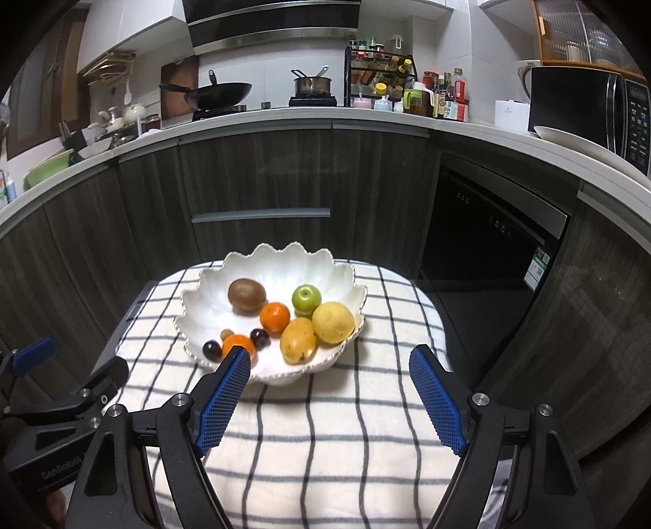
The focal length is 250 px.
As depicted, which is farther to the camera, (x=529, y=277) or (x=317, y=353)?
(x=529, y=277)

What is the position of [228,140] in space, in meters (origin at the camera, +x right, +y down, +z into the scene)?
(-0.362, -0.504, 0.751)

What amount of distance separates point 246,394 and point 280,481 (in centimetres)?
12.5

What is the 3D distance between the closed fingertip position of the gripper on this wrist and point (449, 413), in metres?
0.073

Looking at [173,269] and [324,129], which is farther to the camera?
[173,269]

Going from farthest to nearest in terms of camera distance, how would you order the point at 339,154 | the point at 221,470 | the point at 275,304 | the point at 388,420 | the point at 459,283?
the point at 339,154 > the point at 459,283 > the point at 275,304 > the point at 388,420 > the point at 221,470

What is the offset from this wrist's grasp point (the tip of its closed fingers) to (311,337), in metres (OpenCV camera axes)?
(-0.025, 0.040, 0.200)

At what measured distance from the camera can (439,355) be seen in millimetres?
342

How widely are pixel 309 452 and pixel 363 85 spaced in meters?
1.452

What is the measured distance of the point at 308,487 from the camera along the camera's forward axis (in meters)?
0.198

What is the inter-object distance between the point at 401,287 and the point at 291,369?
0.889ft

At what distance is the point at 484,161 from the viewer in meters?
0.521

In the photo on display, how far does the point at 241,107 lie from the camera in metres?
0.778

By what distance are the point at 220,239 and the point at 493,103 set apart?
4.208 ft

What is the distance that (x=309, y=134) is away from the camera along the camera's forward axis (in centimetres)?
76.0

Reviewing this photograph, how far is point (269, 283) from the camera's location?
455 mm

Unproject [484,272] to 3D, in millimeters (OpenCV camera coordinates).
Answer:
(417, -22, 581)

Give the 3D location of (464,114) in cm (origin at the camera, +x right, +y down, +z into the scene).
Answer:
(50.9, -62.8, 69.3)

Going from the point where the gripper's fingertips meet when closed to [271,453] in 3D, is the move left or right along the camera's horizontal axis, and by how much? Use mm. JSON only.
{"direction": "left", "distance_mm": 66}

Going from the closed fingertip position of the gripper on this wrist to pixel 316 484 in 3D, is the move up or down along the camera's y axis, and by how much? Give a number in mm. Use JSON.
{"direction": "down", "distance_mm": 181}

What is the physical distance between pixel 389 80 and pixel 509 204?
0.948 metres

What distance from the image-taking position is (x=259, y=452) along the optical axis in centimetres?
23.0

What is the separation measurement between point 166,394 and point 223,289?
210 mm

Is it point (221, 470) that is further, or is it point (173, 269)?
point (173, 269)

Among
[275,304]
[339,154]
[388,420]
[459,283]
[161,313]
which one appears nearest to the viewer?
[388,420]

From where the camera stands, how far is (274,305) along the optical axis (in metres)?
0.363

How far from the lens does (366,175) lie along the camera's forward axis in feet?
2.804
